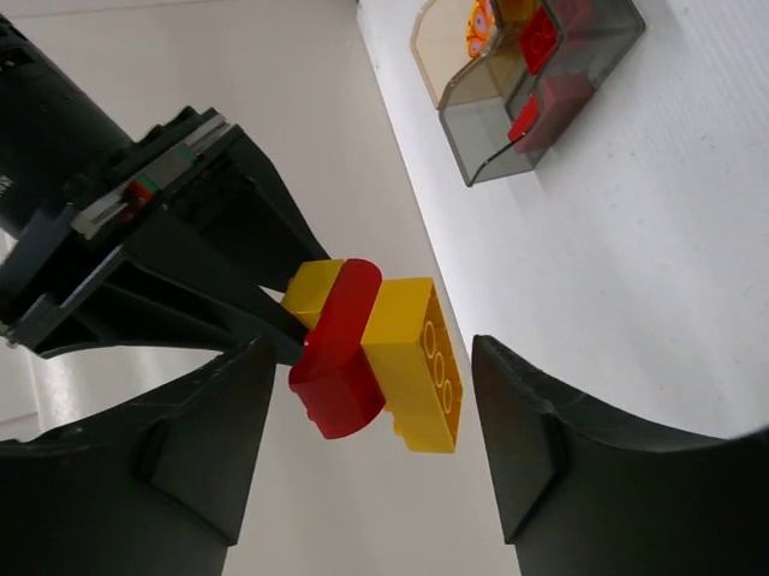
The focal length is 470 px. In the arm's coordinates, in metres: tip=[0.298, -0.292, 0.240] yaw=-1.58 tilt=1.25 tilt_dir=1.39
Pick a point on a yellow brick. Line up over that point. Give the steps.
Yellow brick: pixel (406, 345)
Where the gripper would land: (369, 345)
Offset right in the picture ~ 0.005 m
Offset up in the picture ~ 0.002 m
Picture right, in the arm's axes = (cos(yaw), sin(yaw)) = (cos(-1.58), sin(-1.58)) = (-0.009, -1.000)
Picture up, in the arm's axes = (-sin(yaw), cos(yaw)) = (1.000, -0.009)
Move = offset right * picture right + offset up * picture up = 0.005 * (-0.009, -1.000) + 0.002 * (1.000, -0.009) = (0.002, -0.005) m
Target = tip + move = (0.298, -0.292) + (0.002, -0.005) = (0.300, -0.297) m
Length of the move = sqrt(0.002**2 + (-0.005)**2) = 0.005 m
Lined up to begin with (within 0.02 m)? 0.005 < 0.02, so yes
